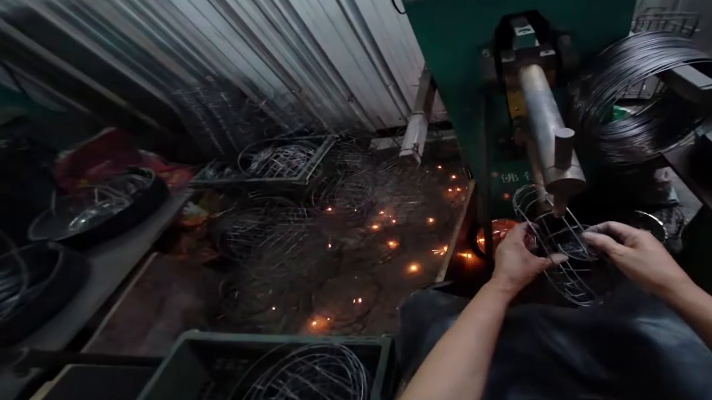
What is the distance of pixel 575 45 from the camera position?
1.299ft

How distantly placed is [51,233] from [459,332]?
1.584m

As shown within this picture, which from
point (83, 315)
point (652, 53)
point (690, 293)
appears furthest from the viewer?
point (83, 315)

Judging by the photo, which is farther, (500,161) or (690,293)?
(500,161)

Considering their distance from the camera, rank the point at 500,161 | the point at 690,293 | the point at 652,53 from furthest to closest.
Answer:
1. the point at 500,161
2. the point at 652,53
3. the point at 690,293

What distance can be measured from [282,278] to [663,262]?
4.408 feet

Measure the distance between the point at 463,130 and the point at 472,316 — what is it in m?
0.478

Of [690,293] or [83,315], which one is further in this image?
[83,315]

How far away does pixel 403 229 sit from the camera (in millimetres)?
1343

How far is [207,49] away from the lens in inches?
55.39

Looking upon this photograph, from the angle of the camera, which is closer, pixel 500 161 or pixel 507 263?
pixel 507 263

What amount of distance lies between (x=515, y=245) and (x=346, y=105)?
1.282m

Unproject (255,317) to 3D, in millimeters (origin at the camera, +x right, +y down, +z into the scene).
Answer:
(-326, 552, 1407)

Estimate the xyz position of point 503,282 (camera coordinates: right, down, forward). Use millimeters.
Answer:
(194, 148, 407)

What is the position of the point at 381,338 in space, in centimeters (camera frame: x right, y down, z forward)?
(6.8, 40.5, 78.1)

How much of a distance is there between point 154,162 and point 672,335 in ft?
6.902

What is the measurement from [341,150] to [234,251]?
26.79 inches

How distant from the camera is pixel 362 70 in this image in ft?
4.125

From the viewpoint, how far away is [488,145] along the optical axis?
0.644 metres

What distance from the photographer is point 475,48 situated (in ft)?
1.541

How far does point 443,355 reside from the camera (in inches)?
14.17

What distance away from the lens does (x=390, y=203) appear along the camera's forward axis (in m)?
1.396

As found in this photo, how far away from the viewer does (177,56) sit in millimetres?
1494
